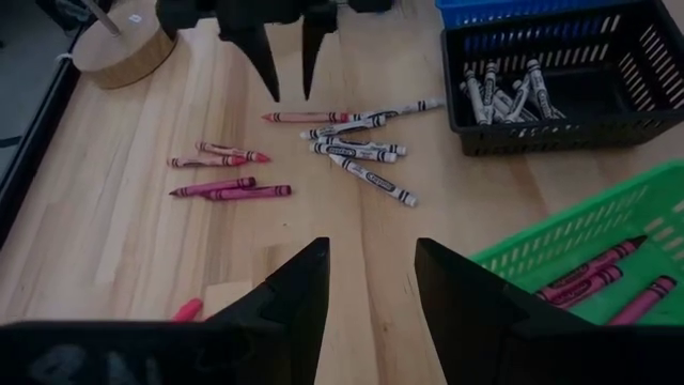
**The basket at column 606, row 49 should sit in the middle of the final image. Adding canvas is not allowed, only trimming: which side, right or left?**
left

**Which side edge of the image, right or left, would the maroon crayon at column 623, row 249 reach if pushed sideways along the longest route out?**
left

